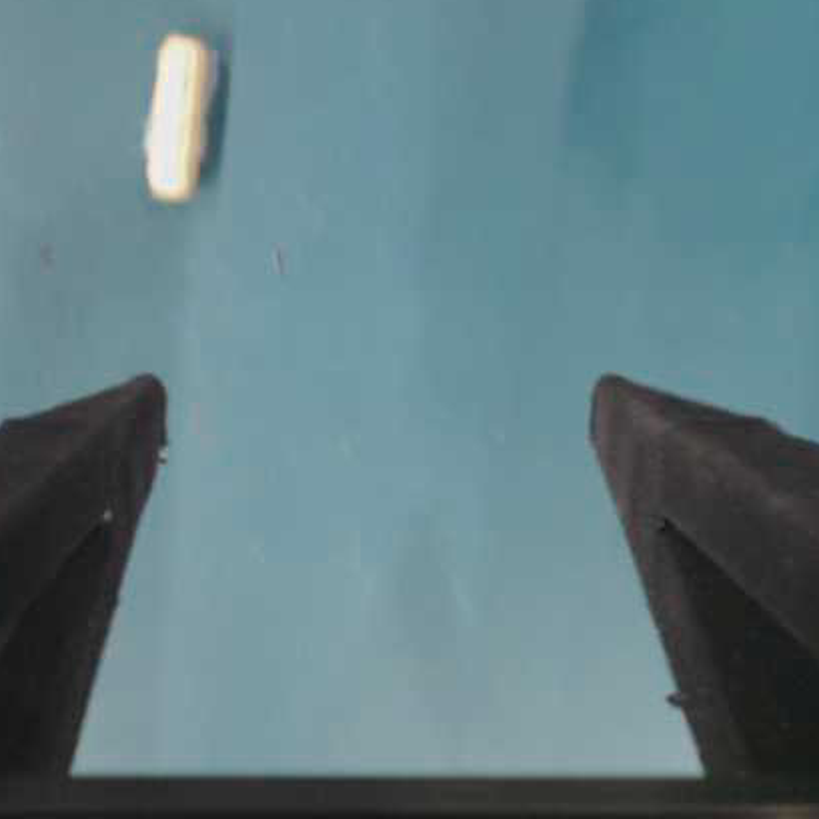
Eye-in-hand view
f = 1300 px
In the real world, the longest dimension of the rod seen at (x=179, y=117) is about 2.8 cm.
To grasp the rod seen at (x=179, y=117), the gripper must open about 1.1 cm.
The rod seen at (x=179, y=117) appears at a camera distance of 22.1 cm.
